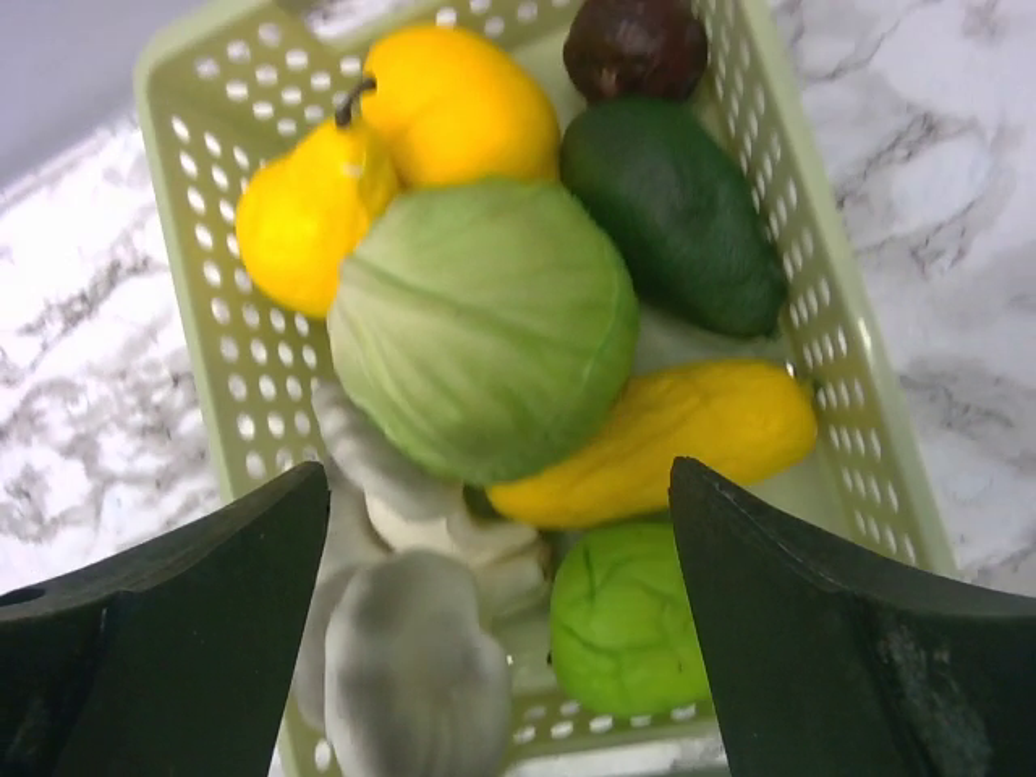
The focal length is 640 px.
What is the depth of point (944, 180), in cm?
23.2
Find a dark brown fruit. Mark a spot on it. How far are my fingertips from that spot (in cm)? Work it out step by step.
Where the fingertips would meet: pixel (496, 476), depth ≈ 14.9 cm
Dark brown fruit: pixel (627, 47), depth ≈ 22.0 cm
Forward = object depth - fingertip depth = 22.0 - 14.9 = 7.1 cm
Right of the fingertips ≈ 4.3 cm
Down from the fingertips ≈ -14.0 cm
Distance = sqrt(forward^2 + right^2 + down^2) = sqrt(7.1^2 + 4.3^2 + (-14.0)^2) = 16.3 cm
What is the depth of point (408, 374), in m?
0.19
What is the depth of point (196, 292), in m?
0.23
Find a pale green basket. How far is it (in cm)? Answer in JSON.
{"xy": [238, 76], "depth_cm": 24.8}
